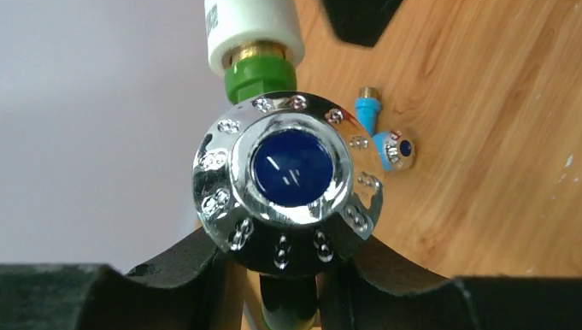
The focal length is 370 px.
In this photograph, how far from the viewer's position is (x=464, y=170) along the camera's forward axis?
1.017 feet

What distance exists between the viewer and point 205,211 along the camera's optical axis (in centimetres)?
7.9

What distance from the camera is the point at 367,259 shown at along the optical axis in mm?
83

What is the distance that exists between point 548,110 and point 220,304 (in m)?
0.287

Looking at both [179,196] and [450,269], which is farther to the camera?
[179,196]

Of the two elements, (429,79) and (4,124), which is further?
(4,124)

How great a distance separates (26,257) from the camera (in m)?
0.605

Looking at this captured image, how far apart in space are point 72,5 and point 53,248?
0.395 meters

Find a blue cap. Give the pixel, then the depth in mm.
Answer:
(286,178), 76 mm

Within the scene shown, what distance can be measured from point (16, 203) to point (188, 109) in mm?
303

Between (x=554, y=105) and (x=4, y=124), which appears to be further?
(x=4, y=124)

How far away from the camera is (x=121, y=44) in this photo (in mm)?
552

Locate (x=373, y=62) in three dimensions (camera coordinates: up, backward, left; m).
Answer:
(0.117, -0.420, -0.094)

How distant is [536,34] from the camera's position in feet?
0.935

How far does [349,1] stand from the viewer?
8.6 cm

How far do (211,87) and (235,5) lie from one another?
1.770ft

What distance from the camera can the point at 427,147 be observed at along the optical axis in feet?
1.122

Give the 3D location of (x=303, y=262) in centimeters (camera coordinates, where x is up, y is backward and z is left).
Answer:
(-2.1, -7.9, -0.3)
